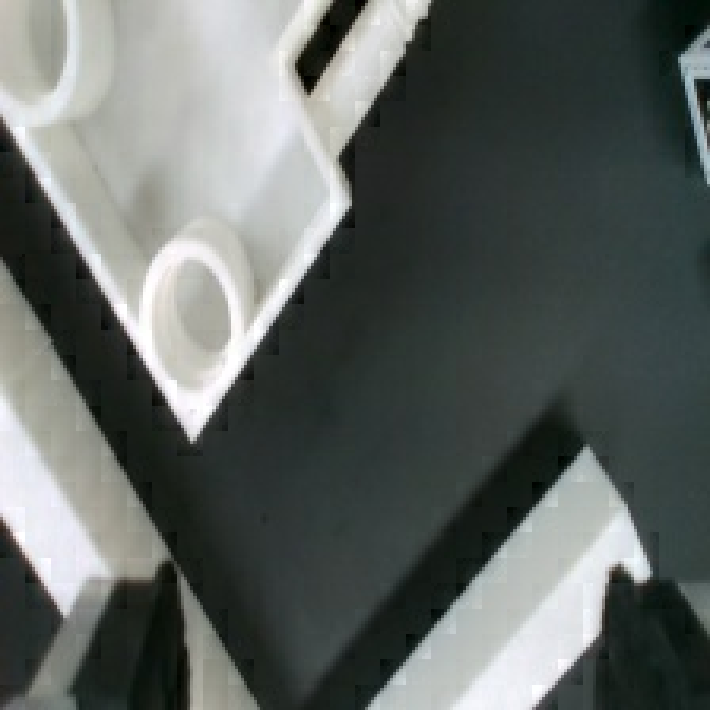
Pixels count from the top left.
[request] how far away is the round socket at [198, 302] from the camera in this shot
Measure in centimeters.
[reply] Approximately 19.0 cm
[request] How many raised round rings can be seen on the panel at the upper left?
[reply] There are two raised round rings.
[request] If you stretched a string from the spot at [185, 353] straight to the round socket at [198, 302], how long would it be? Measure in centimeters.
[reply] Approximately 1.3 cm
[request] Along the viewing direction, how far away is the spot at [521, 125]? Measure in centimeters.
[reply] Approximately 18.4 cm
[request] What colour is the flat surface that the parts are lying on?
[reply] Dark grey
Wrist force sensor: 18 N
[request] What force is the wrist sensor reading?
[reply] 18 N
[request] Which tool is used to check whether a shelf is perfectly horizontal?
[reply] A spirit level
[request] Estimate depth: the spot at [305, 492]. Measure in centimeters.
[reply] Approximately 20.6 cm
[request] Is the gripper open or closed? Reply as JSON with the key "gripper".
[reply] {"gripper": "open"}
